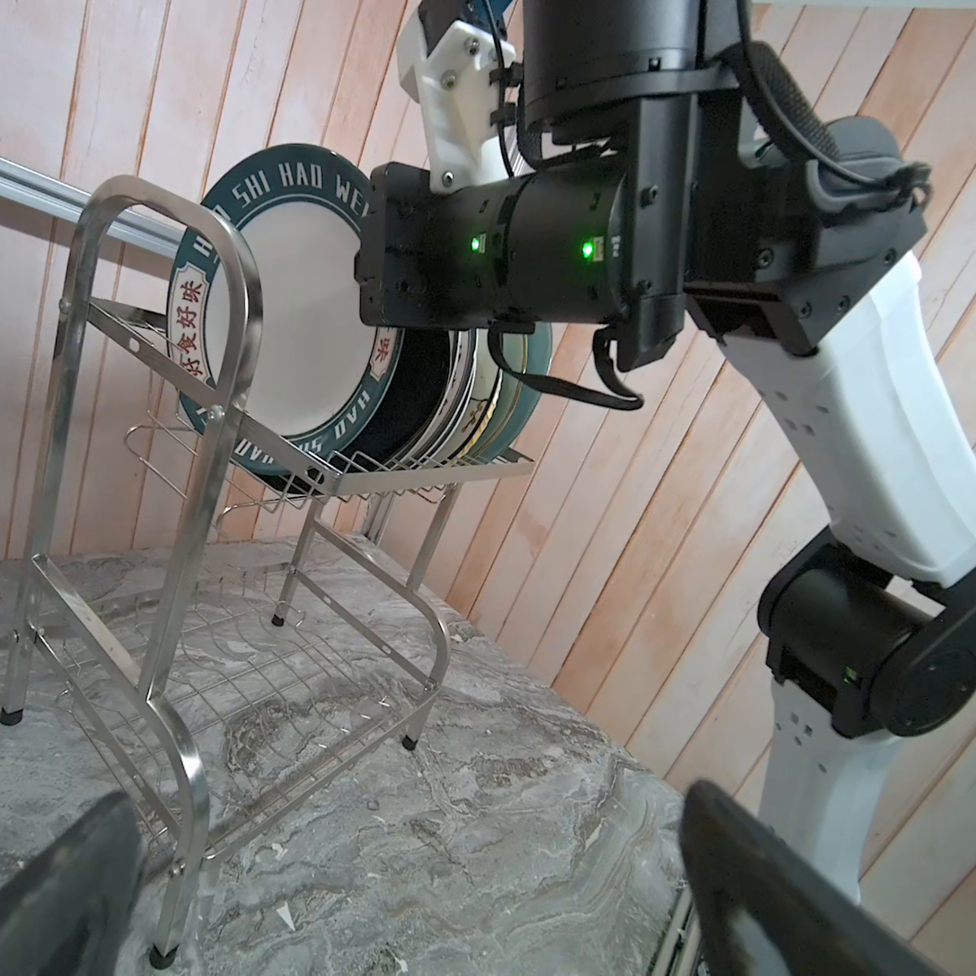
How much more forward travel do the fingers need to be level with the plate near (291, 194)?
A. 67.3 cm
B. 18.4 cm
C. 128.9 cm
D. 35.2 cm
D
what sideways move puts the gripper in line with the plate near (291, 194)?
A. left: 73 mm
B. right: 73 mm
A
